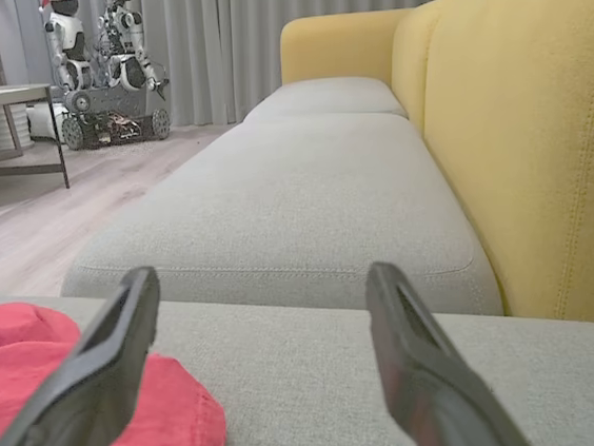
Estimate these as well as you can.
camera to the surface at x=203, y=235 distance pls
A) 13.4 in B) 6.8 in C) 26.7 in
C
If you measured from the camera, would the surface at x=413, y=161 or the surface at x=151, y=36 be closer?
A) the surface at x=151, y=36 B) the surface at x=413, y=161
B
Tell me the distance between the camera and the surface at x=590, y=38.
A) 9.1 in B) 40.9 in C) 19.3 in D) 4.3 in
C
